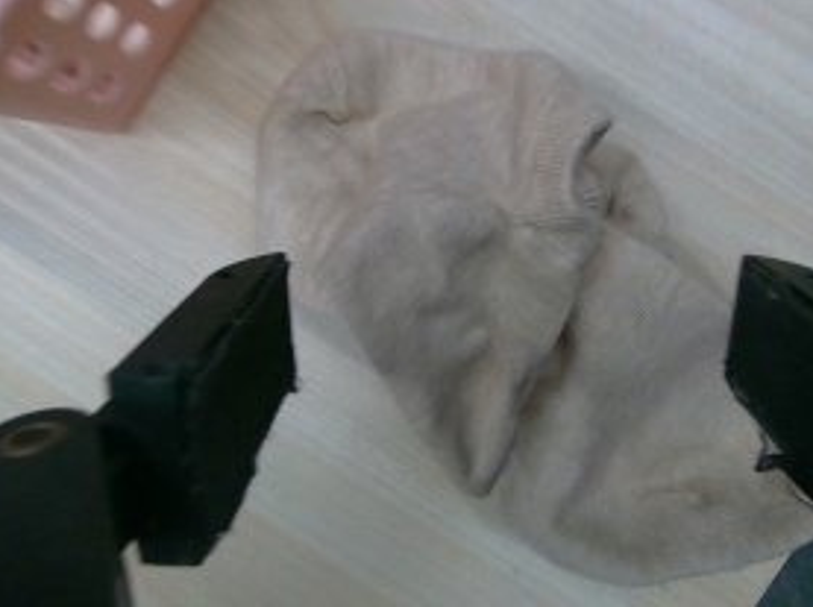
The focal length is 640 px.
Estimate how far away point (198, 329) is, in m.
0.07
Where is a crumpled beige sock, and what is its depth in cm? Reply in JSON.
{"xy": [523, 300], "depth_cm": 17.8}
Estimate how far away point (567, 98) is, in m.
0.17
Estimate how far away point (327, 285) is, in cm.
18.0
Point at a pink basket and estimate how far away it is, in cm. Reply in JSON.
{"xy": [54, 4], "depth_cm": 13.0}
